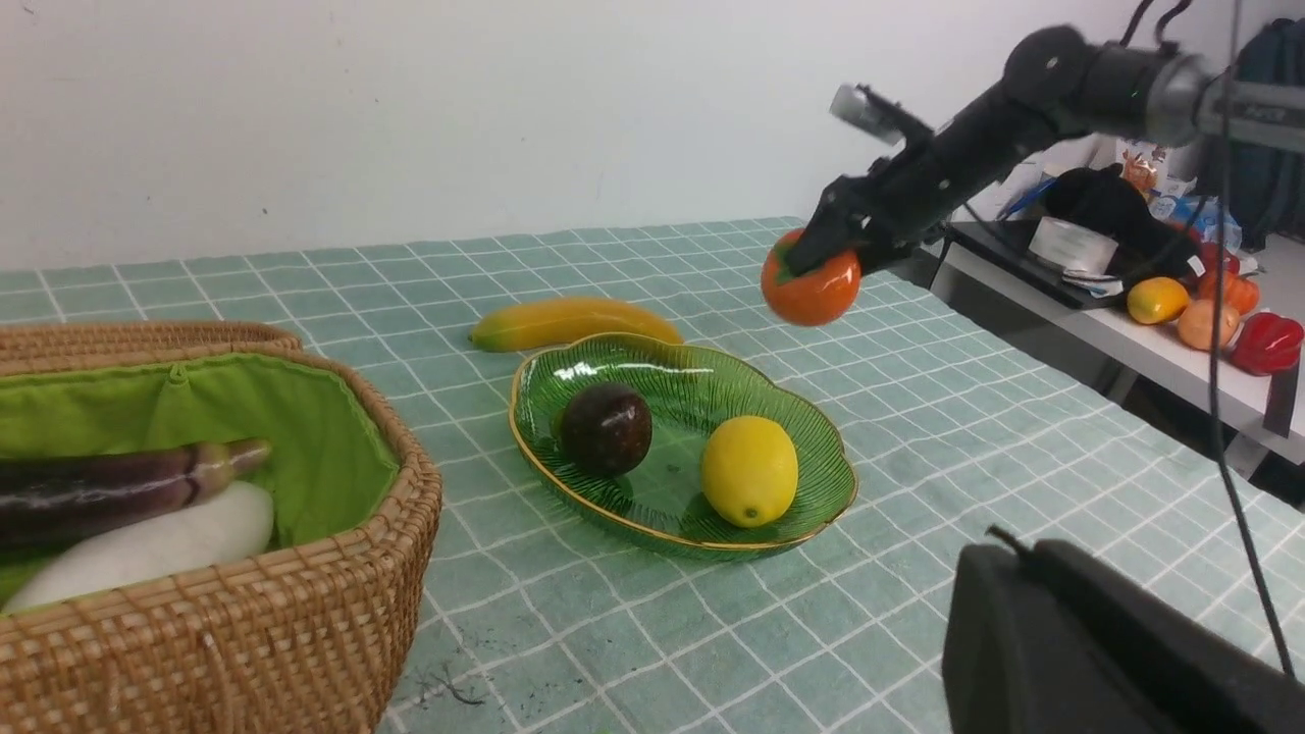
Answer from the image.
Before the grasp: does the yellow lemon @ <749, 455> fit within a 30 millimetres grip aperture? no
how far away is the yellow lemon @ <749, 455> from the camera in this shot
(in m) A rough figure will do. about 0.60 metres
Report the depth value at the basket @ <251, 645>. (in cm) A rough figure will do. about 33 centimetres
